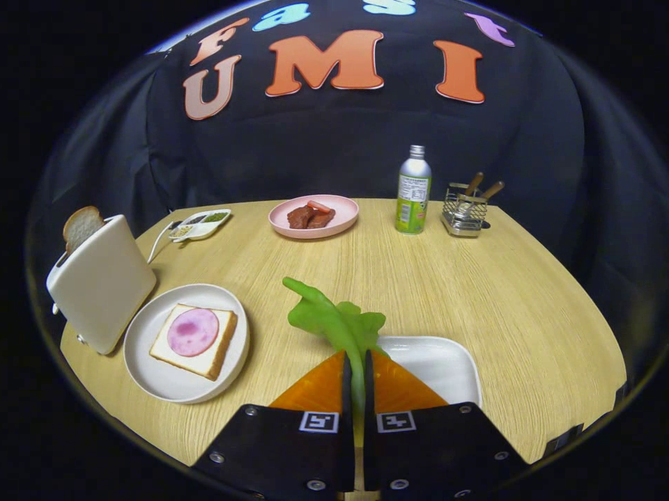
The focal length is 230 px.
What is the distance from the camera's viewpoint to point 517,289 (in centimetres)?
27.4

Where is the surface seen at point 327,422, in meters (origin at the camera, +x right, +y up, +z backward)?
(-0.005, -0.069, -0.058)

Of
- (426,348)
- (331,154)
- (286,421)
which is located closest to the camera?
(286,421)

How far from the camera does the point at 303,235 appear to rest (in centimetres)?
44.1

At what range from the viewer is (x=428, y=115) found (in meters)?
0.516

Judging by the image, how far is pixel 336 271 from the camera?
0.364 metres

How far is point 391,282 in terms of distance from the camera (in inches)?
12.94

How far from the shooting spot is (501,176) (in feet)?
1.850

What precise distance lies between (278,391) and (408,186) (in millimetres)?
417

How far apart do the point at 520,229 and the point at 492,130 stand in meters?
0.374

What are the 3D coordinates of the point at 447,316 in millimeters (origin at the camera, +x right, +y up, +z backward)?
(143, -98, -256)

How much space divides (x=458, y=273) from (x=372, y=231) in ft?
0.692

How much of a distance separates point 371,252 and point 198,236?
403 mm

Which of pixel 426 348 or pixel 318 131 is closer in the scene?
pixel 426 348

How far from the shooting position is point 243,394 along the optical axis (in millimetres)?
177

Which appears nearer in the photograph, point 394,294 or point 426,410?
point 426,410

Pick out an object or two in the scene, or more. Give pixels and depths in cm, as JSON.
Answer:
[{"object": "greens", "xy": [336, 321], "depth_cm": 15.9}]

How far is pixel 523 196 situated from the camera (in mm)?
565
